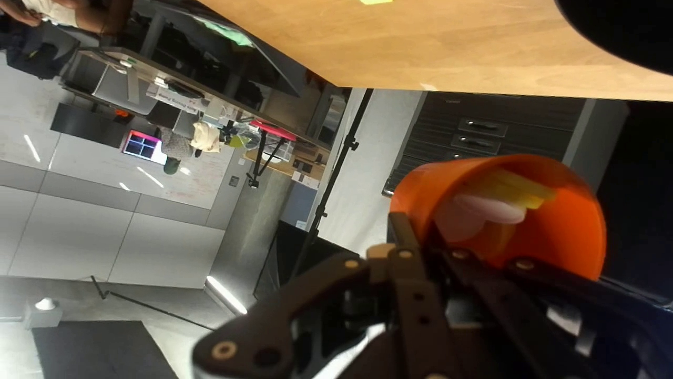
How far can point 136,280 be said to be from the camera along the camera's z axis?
4.343 m

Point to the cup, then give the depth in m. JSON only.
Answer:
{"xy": [571, 226], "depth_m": 0.173}

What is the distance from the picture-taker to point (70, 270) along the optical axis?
12.894ft

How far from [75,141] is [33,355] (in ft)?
6.322

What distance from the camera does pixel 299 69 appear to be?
2307 mm

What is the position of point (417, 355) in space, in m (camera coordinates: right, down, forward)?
(0.015, 0.032, 0.075)

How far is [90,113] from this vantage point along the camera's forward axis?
373.0cm

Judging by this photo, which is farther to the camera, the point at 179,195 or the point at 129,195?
the point at 179,195

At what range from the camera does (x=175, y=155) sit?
3.848 meters

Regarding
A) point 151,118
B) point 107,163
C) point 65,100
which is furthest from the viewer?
point 107,163

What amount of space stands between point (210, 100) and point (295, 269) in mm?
1305

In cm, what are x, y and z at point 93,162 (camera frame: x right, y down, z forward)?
(-243.1, -29.2, 384.0)

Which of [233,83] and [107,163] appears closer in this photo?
[233,83]

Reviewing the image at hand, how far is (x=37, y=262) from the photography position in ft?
12.298

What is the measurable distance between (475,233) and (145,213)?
4.575m

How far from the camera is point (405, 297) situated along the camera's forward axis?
3.80 inches

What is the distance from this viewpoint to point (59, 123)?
142.45 inches

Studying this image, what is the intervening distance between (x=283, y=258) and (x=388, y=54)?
3.538 ft
